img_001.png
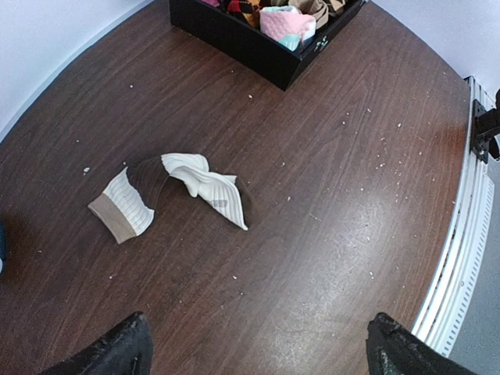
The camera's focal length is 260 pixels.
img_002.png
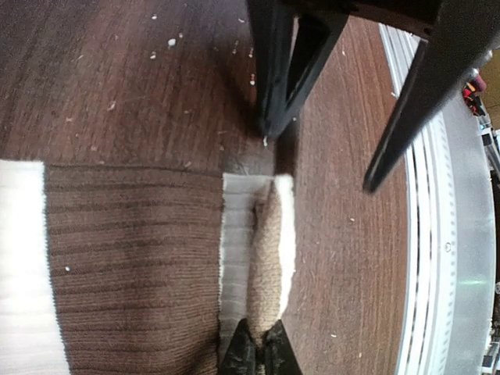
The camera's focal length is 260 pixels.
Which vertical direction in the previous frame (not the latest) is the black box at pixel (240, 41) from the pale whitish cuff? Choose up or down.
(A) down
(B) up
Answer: B
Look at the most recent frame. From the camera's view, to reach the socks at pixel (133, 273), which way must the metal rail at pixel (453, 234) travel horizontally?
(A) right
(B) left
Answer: B
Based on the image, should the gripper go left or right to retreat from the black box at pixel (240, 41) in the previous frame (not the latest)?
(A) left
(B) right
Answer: B
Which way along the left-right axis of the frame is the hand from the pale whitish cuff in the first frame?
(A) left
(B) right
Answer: B
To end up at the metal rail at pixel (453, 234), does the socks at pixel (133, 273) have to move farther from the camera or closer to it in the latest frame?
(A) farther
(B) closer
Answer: A
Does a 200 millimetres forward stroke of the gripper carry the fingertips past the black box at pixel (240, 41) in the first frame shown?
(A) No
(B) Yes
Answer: A
